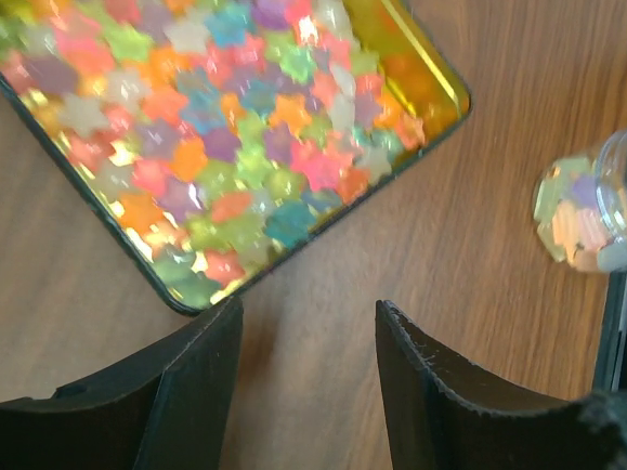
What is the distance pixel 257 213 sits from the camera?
0.21 meters

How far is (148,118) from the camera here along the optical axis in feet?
0.66

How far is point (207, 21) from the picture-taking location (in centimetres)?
21.6

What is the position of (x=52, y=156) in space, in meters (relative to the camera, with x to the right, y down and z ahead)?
(-0.114, -0.034, 0.189)

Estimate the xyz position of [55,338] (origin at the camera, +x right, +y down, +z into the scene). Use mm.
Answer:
(-114, 46, 189)

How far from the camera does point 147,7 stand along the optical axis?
210mm

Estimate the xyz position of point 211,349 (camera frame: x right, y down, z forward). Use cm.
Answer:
(-2.6, 2.9, 10.9)

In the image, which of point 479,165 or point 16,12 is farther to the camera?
point 479,165

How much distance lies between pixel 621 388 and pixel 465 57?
0.24m

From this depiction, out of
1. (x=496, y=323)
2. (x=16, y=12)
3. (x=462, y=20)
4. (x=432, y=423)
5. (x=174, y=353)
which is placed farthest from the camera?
(x=462, y=20)

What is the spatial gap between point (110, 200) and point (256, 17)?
0.396 ft

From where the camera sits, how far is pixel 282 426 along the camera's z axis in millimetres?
208

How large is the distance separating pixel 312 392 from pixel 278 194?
10.2cm

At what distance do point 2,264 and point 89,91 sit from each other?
0.09 metres

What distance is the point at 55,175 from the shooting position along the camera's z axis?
0.20m

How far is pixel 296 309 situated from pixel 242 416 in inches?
2.27

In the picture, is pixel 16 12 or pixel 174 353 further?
pixel 16 12

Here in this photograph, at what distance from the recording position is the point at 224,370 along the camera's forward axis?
4.84 inches

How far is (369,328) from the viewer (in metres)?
0.23

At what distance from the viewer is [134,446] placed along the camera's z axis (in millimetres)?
66

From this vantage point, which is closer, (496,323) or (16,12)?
(16,12)

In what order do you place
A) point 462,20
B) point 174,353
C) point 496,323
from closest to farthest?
point 174,353
point 496,323
point 462,20

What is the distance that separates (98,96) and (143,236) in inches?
2.65
